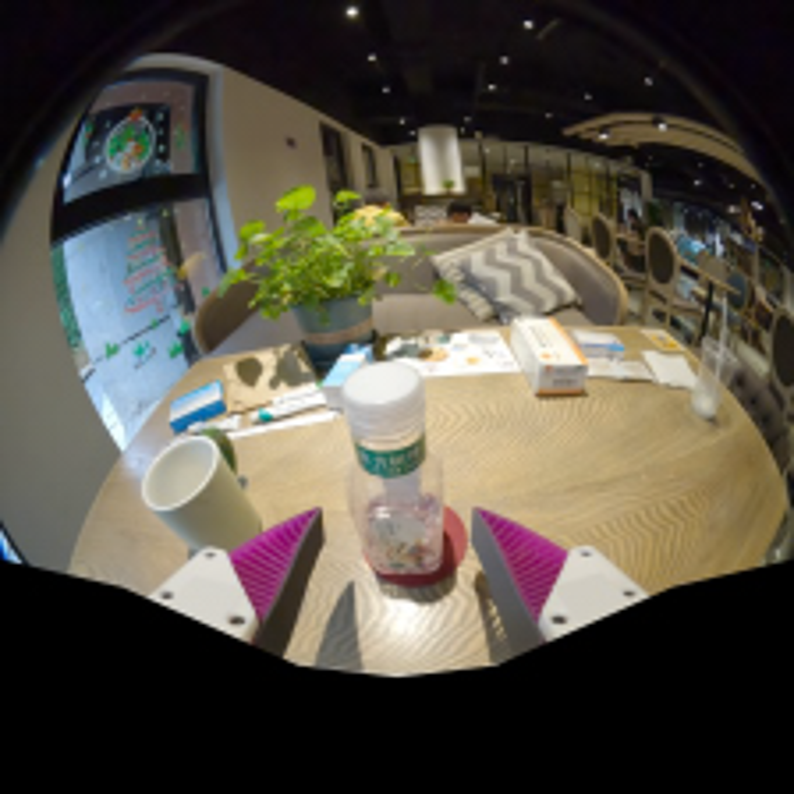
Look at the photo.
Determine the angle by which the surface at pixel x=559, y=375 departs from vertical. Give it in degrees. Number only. 1
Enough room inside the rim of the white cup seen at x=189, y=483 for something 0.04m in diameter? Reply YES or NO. YES.
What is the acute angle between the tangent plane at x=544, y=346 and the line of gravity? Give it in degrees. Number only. 89
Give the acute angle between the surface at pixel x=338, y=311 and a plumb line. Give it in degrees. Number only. 5
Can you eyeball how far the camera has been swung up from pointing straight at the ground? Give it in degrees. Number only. 54
